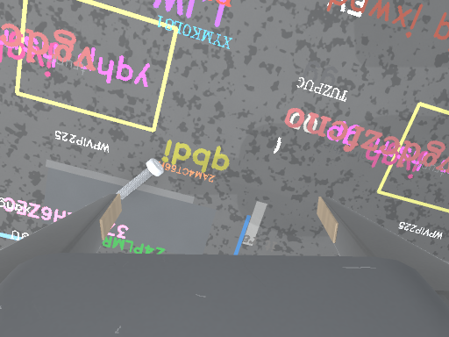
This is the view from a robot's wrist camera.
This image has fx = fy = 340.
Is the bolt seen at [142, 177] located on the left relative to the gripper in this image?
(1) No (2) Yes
(2)
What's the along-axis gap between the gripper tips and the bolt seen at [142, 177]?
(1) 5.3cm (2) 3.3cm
(1)
